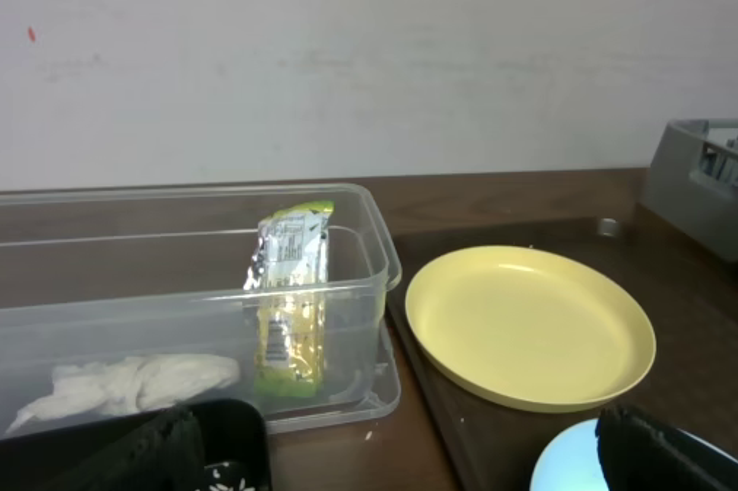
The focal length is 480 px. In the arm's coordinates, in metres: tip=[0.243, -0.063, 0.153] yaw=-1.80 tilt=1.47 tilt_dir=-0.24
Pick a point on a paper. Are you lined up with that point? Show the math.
Paper: pixel (124, 392)
Going straight down, the gripper lands: below the image
Offset right in the image ≈ -0.136 m
Offset up in the image ≈ 0.114 m
Image right, in the arm's axes = (cos(yaw), sin(yaw)) = (cos(-1.80), sin(-1.80)) = (-0.227, -0.974)
Image up, in the arm's axes = (-sin(yaw), cos(yaw)) = (0.974, -0.227)
Move = offset right · image right + offset up · image up = -0.136 · (-0.227, -0.974) + 0.114 · (0.974, -0.227) = (0.142, 0.107) m
Target = tip + move = (0.243, -0.063) + (0.142, 0.107) = (0.385, 0.044) m
Distance to move = √(0.142² + 0.107²) = 0.178 m
Lined up (within 0.02 m)? 0.178 ≥ 0.02, so no
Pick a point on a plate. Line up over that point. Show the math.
Plate: pixel (528, 324)
Going straight down, the gripper lands: below the image
Offset right in the image ≈ 0.117 m
Offset up in the image ≈ 0.230 m
Image right, in the arm's axes = (cos(yaw), sin(yaw)) = (cos(-1.80), sin(-1.80)) = (-0.227, -0.974)
Image up, in the arm's axes = (-sin(yaw), cos(yaw)) = (0.974, -0.227)
Move = offset right · image right + offset up · image up = 0.117 · (-0.227, -0.974) + 0.230 · (0.974, -0.227) = (0.197, -0.166) m
Target = tip + move = (0.243, -0.063) + (0.197, -0.166) = (0.440, -0.229) m
Distance to move = √(0.197² + (-0.166)²) = 0.258 m
Lined up already (within 0.02 m)? 0.258 ≥ 0.02, so no
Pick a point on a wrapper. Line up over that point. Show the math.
Wrapper: pixel (289, 297)
Going straight down, the gripper lands: below the image
Offset right in the image ≈ -0.048 m
Offset up in the image ≈ 0.132 m
Image right, in the arm's axes = (cos(yaw), sin(yaw)) = (cos(-1.80), sin(-1.80)) = (-0.227, -0.974)
Image up, in the arm's axes = (-sin(yaw), cos(yaw)) = (0.974, -0.227)
Move = offset right · image right + offset up · image up = -0.048 · (-0.227, -0.974) + 0.132 · (0.974, -0.227) = (0.139, 0.017) m
Target = tip + move = (0.243, -0.063) + (0.139, 0.017) = (0.382, -0.046) m
Distance to move = √(0.139² + 0.017²) = 0.140 m
Lined up already (within 0.02 m)? 0.140 ≥ 0.02, so no
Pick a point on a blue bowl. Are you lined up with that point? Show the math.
Blue bowl: pixel (569, 474)
Going straight down, the gripper lands: below the image
Offset right in the image ≈ 0.099 m
Offset up in the image ≈ 0.083 m
Image right, in the arm's axes = (cos(yaw), sin(yaw)) = (cos(-1.80), sin(-1.80)) = (-0.227, -0.974)
Image up, in the arm's axes = (-sin(yaw), cos(yaw)) = (0.974, -0.227)
Move = offset right · image right + offset up · image up = 0.099 · (-0.227, -0.974) + 0.083 · (0.974, -0.227) = (0.058, -0.115) m
Target = tip + move = (0.243, -0.063) + (0.058, -0.115) = (0.301, -0.178) m
Distance to move = √(0.058² + (-0.115)²) = 0.129 m
Lined up (within 0.02 m)? 0.129 ≥ 0.02, so no
